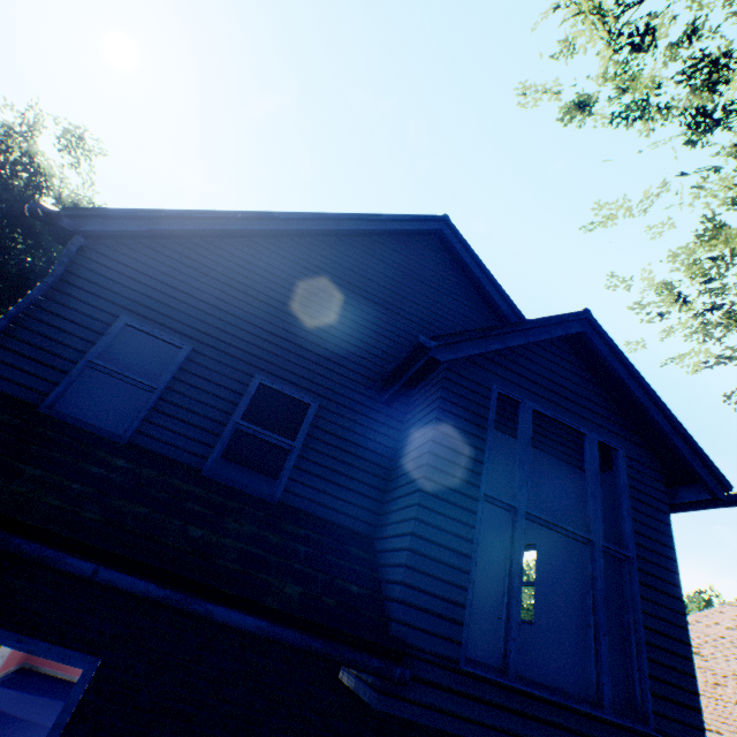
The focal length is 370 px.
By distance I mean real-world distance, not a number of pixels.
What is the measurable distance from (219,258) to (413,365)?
384 centimetres

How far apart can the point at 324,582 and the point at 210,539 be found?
4.12 feet

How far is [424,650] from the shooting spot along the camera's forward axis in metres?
3.66

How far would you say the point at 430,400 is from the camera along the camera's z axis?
17.8 ft

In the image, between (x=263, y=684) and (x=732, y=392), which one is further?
(x=732, y=392)

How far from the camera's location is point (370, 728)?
13.6 ft

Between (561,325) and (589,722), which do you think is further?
(561,325)

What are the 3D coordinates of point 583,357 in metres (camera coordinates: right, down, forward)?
(3.80, -0.19, 6.53)

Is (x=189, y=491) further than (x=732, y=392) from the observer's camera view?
No

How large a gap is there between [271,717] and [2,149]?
129 feet

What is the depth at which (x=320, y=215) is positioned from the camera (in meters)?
6.86

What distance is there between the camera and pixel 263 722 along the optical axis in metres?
3.86

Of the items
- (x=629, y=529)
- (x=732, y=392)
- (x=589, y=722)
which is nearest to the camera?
(x=589, y=722)

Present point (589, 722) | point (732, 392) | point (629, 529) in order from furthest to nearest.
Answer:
point (732, 392) > point (629, 529) > point (589, 722)

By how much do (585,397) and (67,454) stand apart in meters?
7.23

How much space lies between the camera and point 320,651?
10.3 feet

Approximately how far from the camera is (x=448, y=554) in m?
4.18

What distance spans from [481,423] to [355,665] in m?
3.18

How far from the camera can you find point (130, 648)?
12.3ft

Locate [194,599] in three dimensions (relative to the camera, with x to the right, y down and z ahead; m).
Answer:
(-1.41, 1.86, 2.97)

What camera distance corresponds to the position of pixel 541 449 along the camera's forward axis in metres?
6.86

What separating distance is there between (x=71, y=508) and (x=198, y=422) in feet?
5.87

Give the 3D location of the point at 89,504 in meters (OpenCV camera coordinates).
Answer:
(-2.59, 1.26, 3.41)
